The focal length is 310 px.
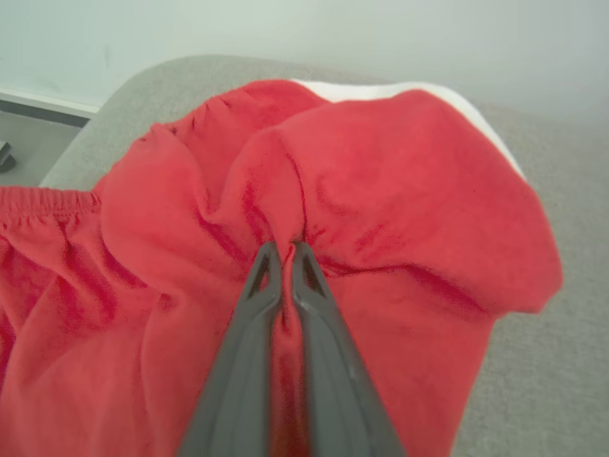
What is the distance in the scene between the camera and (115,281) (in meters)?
0.111

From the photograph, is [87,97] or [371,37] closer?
[371,37]

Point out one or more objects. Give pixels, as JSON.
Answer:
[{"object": "crumpled red garment", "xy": [387, 191]}]

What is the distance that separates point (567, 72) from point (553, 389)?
1.193 ft

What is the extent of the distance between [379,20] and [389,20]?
0.010m

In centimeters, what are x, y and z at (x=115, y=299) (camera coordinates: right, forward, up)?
(-7.4, 11.2, -2.8)

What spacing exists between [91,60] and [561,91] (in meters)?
0.596

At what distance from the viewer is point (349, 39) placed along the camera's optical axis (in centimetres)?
34.9

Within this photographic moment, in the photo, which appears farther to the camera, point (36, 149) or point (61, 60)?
point (36, 149)

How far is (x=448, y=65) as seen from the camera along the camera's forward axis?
35.6 cm

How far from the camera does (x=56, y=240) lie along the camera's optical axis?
0.122 meters

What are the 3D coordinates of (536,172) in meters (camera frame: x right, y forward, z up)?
(0.127, 0.178, 0.031)

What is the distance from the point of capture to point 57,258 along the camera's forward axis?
11.6 centimetres

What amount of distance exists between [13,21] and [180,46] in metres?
0.246

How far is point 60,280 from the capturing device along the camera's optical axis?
0.113 meters

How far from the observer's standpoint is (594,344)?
0.128 m

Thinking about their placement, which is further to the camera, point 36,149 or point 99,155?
point 36,149

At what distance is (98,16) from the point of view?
14.09 inches
